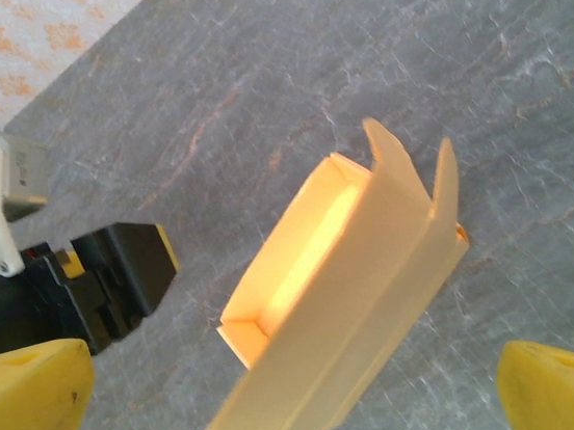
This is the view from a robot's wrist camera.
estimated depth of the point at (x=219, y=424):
115 millimetres.
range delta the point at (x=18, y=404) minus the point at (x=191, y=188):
-342 millimetres.
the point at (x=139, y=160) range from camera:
475 millimetres.
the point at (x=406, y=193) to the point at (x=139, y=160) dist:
416 millimetres.
